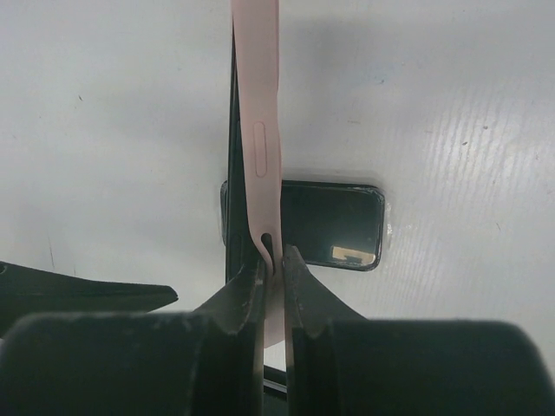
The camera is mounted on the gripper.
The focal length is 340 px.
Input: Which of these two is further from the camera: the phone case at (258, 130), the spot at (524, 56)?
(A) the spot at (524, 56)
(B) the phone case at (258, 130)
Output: A
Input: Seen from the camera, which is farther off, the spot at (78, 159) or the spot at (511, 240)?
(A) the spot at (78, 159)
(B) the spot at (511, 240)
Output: A
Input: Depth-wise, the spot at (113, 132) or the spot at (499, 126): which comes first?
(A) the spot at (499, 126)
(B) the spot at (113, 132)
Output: A
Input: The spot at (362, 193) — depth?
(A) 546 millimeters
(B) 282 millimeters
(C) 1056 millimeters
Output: B
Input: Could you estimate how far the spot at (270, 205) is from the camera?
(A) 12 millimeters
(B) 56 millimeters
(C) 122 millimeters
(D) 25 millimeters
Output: C
